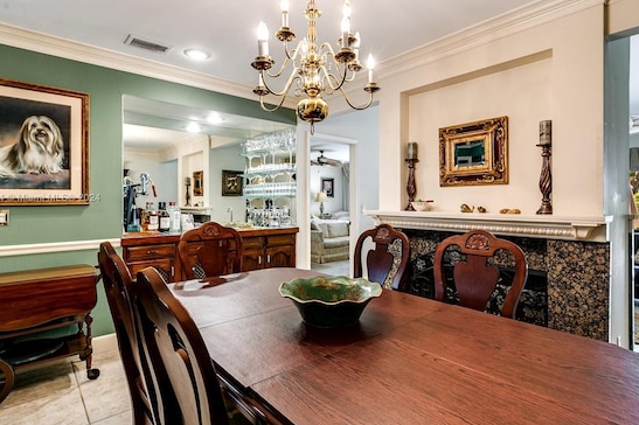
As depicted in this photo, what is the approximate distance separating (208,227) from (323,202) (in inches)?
335

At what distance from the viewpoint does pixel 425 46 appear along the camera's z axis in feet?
9.48

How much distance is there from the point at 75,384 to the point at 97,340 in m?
0.56

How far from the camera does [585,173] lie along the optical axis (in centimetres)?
215

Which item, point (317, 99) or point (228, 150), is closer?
point (317, 99)

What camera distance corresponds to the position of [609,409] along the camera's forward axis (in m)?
0.81

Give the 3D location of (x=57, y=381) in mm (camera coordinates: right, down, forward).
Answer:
(-1840, 1183, 2552)

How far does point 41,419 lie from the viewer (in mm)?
2114

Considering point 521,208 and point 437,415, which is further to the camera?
point 521,208

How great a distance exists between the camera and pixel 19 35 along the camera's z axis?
2.62 m

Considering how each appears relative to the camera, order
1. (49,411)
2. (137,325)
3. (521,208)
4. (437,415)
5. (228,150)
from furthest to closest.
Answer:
(228,150) → (521,208) → (49,411) → (137,325) → (437,415)

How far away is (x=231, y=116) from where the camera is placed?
3.93m

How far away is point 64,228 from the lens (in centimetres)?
289

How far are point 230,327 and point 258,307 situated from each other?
255 millimetres

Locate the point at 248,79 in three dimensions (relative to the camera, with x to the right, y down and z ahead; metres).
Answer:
(-0.75, -1.40, 3.67)

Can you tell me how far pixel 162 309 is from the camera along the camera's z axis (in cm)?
70

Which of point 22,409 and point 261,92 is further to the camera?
point 22,409

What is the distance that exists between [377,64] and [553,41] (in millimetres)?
1433

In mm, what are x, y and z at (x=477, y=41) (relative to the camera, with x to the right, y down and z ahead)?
(1221, -1327, 2648)

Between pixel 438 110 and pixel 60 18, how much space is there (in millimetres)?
3009

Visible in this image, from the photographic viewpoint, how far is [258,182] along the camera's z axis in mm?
4653

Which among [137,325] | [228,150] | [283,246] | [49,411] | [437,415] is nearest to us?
[437,415]

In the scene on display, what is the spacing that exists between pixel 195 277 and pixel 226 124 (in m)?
2.30
